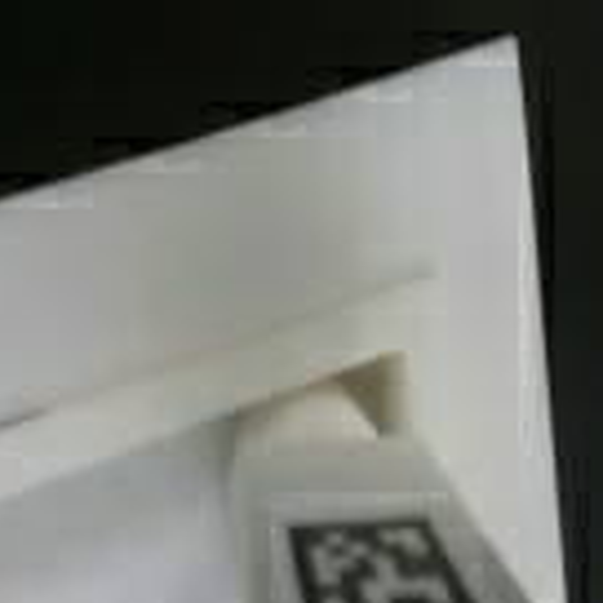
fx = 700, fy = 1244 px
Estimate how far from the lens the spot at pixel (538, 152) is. 0.159 metres.
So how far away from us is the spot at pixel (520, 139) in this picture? 0.129 metres.
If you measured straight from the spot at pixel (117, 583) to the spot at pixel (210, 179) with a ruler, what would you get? 0.058 metres.
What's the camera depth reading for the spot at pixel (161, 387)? 0.124 metres.
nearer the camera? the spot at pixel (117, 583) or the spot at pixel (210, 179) The spot at pixel (210, 179).
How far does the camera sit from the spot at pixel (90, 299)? 0.121 metres.
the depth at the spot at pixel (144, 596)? 0.151 metres.
